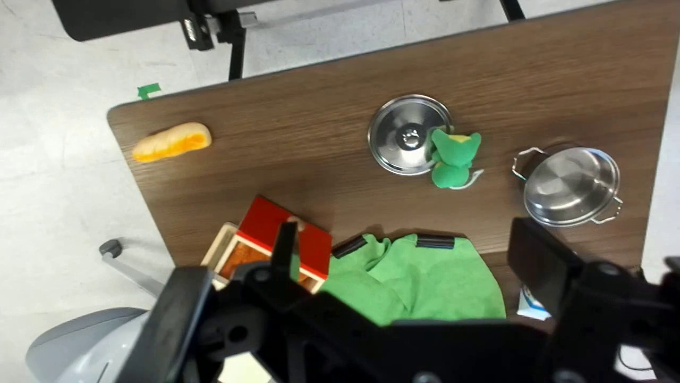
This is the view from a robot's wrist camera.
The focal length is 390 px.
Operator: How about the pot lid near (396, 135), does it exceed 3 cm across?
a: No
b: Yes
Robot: b
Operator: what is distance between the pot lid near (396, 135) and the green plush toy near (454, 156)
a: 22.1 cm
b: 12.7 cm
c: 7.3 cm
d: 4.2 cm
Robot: c
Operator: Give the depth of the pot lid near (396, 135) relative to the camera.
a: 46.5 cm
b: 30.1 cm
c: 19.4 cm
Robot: a
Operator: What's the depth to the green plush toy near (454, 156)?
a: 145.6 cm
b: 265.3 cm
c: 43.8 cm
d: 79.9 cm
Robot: c
